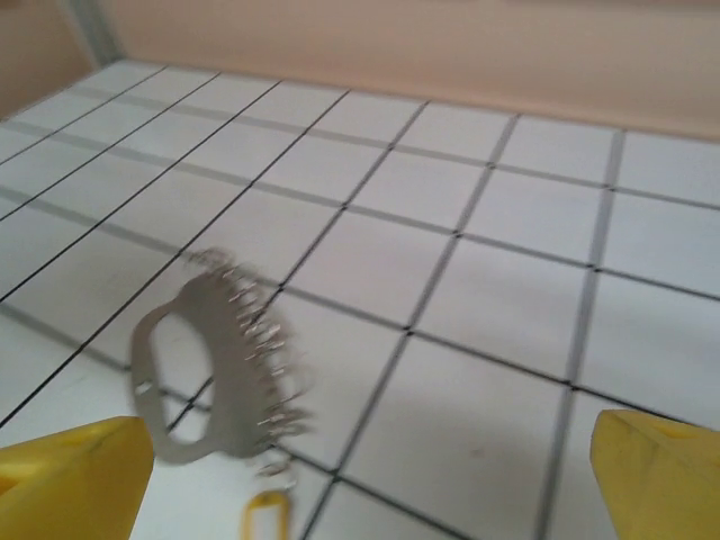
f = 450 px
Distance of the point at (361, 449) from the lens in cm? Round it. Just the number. 24
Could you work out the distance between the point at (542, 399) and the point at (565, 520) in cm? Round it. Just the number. 6
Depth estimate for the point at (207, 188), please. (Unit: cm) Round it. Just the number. 42
